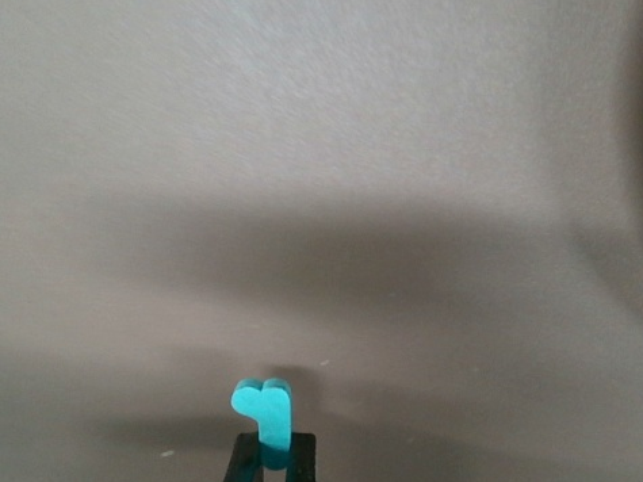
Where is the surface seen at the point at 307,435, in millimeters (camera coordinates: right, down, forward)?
(-4, 59, 156)

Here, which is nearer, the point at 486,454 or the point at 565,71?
the point at 565,71

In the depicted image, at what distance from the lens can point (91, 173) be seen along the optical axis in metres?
0.17

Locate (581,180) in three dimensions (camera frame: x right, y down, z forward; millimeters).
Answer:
(79, -18, 162)

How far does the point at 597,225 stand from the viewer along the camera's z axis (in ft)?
0.54

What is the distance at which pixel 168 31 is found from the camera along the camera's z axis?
16.0cm

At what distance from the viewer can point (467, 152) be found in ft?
0.53

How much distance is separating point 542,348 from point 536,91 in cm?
8.1

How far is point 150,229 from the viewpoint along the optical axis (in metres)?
0.17

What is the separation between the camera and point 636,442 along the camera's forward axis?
0.574 feet

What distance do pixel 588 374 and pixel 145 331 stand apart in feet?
0.49

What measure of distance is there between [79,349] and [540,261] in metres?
0.16

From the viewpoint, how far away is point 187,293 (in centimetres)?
17.3

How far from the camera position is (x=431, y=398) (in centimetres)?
17.5

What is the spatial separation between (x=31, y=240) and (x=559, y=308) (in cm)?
17.5

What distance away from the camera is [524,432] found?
17.6 cm

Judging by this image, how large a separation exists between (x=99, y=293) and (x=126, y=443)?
0.184ft

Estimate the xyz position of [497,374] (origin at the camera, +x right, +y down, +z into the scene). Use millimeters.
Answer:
(58, 44, 173)
